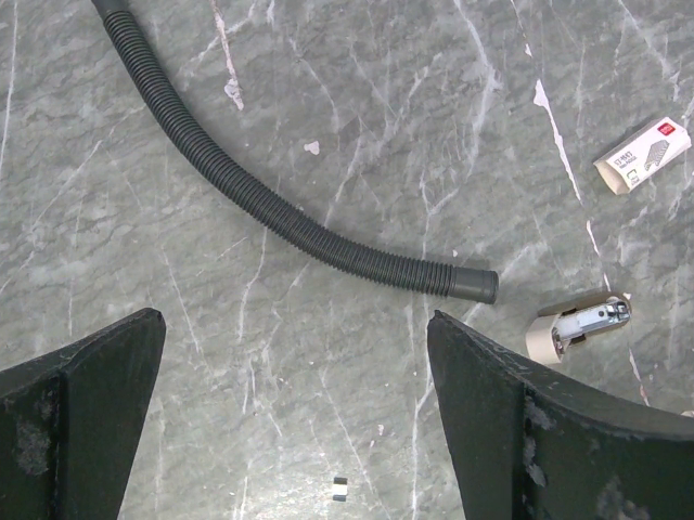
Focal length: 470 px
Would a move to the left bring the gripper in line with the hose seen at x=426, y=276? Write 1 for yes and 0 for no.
0
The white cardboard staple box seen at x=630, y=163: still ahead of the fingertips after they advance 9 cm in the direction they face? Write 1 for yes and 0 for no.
1
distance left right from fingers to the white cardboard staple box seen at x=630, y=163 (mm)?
Should be 230 mm right.
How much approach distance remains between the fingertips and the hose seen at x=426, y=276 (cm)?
Roughly 12.3 cm ahead of the tips.
